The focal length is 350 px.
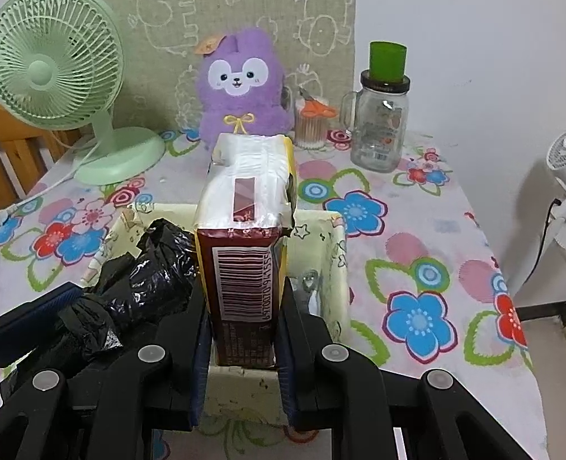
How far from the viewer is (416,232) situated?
40.7 centimetres

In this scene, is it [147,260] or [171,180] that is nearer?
[147,260]

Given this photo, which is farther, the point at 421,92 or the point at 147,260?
the point at 421,92

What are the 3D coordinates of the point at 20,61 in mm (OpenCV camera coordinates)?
(-324, -207, 298)

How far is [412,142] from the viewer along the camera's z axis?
571mm

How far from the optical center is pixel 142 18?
473 mm

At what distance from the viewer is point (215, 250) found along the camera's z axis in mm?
77

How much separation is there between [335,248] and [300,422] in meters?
0.197

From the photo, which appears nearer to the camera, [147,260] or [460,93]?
[147,260]

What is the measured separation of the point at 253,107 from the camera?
468mm

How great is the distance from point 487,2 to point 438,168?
31.6 centimetres

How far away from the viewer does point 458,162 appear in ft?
2.090

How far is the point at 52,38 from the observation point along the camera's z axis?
11.58 inches

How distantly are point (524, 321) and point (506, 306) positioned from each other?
104.5cm

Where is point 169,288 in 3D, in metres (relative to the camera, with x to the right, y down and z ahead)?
(-0.042, 0.022, 0.122)

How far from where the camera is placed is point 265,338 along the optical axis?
10.3 centimetres

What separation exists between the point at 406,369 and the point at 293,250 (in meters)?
0.152

